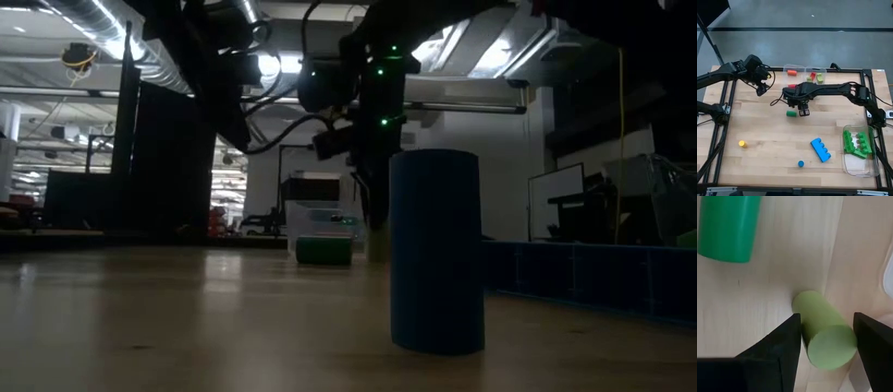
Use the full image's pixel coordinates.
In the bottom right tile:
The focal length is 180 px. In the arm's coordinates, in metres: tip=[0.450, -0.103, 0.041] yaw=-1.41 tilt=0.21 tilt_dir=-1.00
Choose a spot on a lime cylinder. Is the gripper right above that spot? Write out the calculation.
Lime cylinder: at (824, 329)
Where the gripper would land: (826, 324)
Gap right in the picture ≈ -0.006 m
Gap up in the picture ≈ 0.006 m (measured in the arm's xy plane; from this camera angle, the point appears below the landing spot)
Picture right, in the arm's axes = (cos(yaw), sin(yaw)) = (cos(-1.41), sin(-1.41)) = (0.160, -0.987)
Picture up, in the arm's axes = (-sin(yaw), cos(yaw)) = (0.987, 0.160)
Move = gap right × picture right + gap up × picture up = -0.006 × (0.160, -0.987) + 0.006 × (0.987, 0.160) = (0.005, 0.007) m
New position = tip + move = (0.450, -0.103) + (0.005, 0.007) = (0.455, -0.096) m
Length of the move = √(0.005² + 0.007²) = 0.009 m
Lined up (within 0.02 m)? 0.009 < 0.02, so yes
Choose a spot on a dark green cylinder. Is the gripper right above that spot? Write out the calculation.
Dark green cylinder: at (728, 226)
Where the gripper would land: (826, 324)
Gap right in the picture ≈ -0.053 m
Gap up in the picture ≈ 0.057 m
Picture right, in the arm's axes = (cos(yaw), sin(yaw)) = (cos(-1.41), sin(-1.41)) = (0.160, -0.987)
Picture up, in the arm's axes = (-sin(yaw), cos(yaw)) = (0.987, 0.160)
Move = gap right × picture right + gap up × picture up = -0.053 × (0.160, -0.987) + 0.057 × (0.987, 0.160) = (0.048, 0.061) m
New position = tip + move = (0.450, -0.103) + (0.048, 0.061) = (0.498, -0.042) m
Length of the move = √(0.048² + 0.061²) = 0.078 m
Lined up (within 0.02 m)? 0.078 ≥ 0.02, so no
